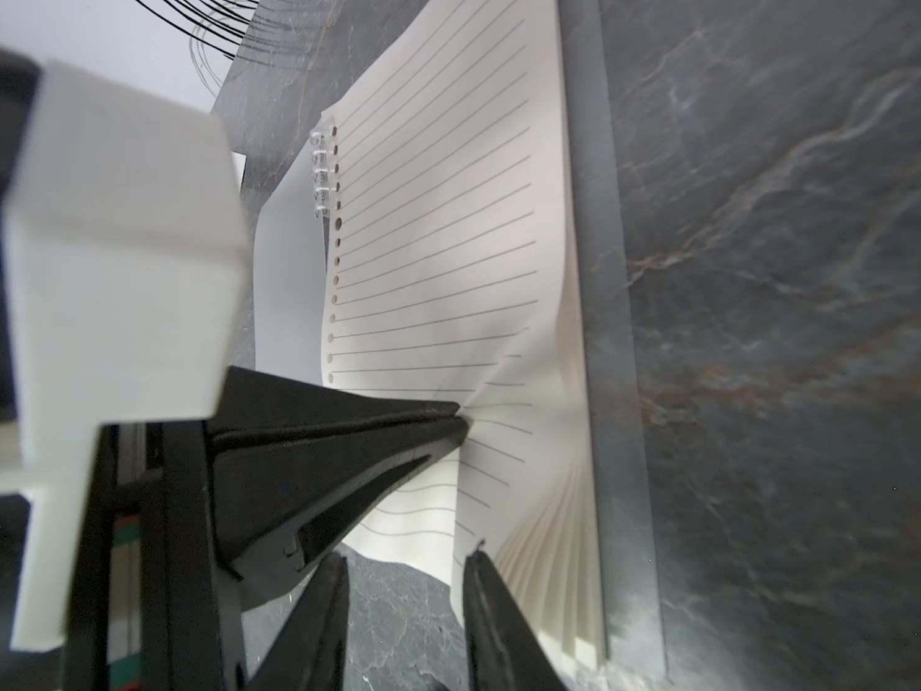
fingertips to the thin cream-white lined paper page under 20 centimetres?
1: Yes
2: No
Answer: 1
